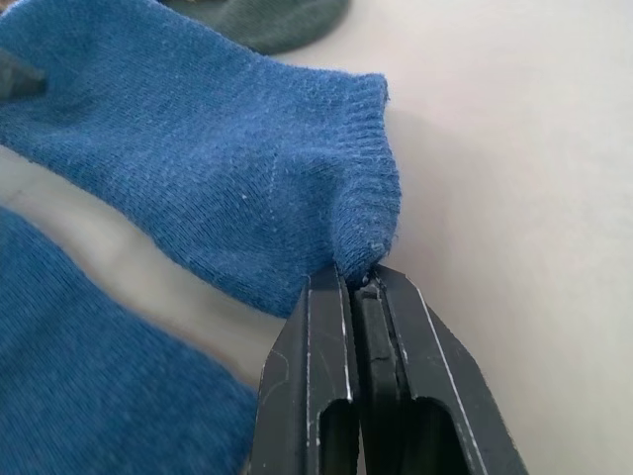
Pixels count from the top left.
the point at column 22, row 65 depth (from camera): 0.146m
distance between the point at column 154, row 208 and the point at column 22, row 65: 0.097m
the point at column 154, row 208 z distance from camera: 0.104m
